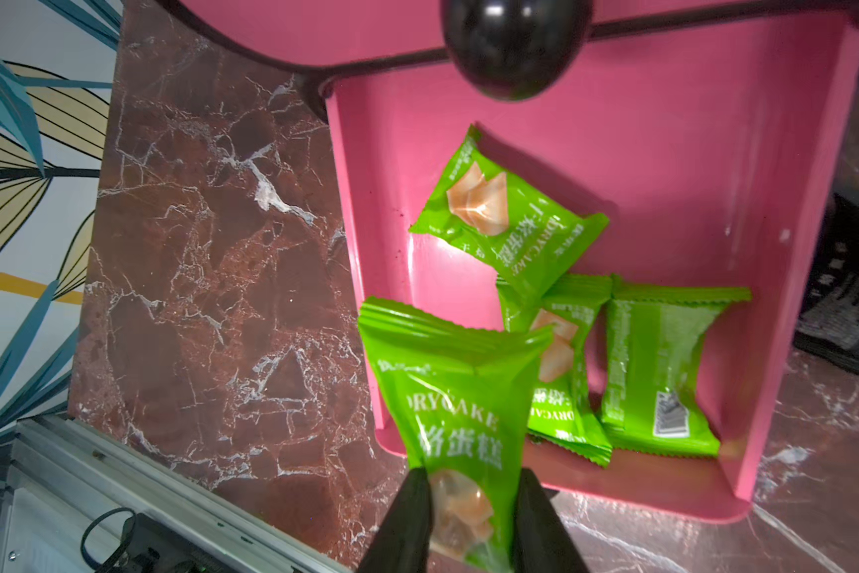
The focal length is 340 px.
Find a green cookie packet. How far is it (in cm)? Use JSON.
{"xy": [661, 319], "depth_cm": 13.5}
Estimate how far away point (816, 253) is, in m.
0.175
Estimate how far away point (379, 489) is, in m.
0.248
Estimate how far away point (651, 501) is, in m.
0.139
